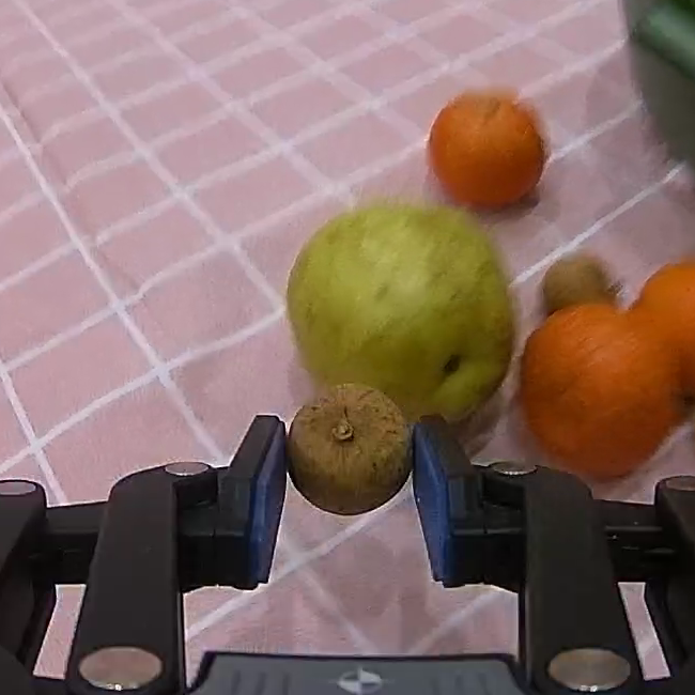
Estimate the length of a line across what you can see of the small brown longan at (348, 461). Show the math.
Real size: about 2.3 cm
Edge pixels: (348, 385), (348, 515)
Size in the image = 515 - 385 = 130 px
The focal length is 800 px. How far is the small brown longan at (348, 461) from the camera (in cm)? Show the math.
Depth = focal length * real size / size in the image = 800 * 2.3 / 130 = 14.2 cm
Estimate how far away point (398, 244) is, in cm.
20.8
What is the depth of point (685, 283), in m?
0.22
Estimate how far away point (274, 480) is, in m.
0.12
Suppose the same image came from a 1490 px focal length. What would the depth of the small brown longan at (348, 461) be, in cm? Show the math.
Depth = focal length * real size / size in the image = 1490 * 2.3 / 130 = 26.4 cm
